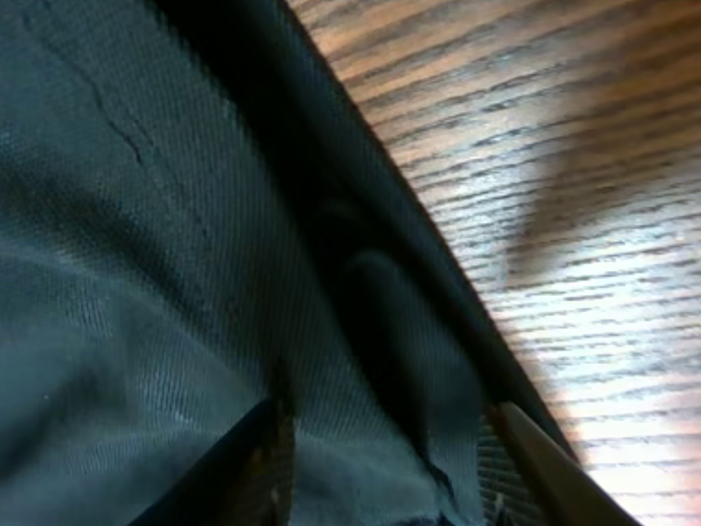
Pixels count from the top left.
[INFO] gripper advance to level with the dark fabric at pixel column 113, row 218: 2.8 cm
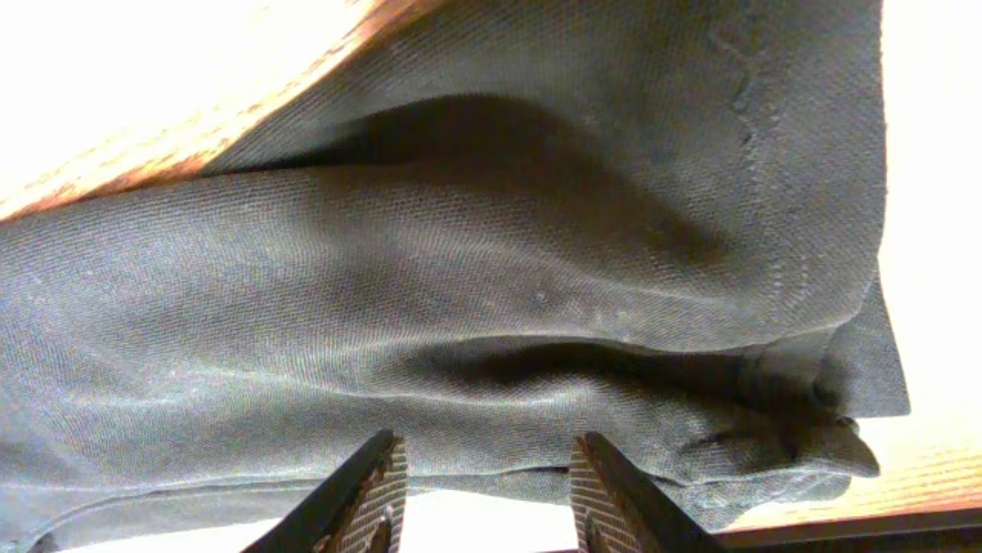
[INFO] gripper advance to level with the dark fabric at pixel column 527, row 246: 2.4 cm
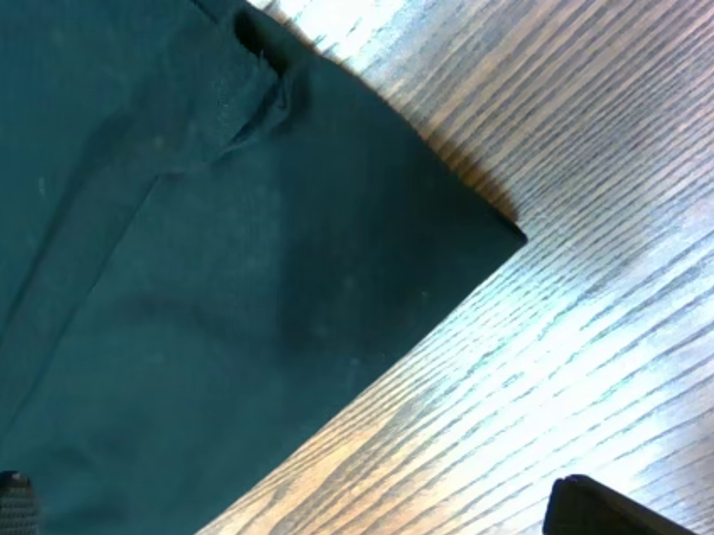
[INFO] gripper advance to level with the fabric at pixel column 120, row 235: 14.7 cm
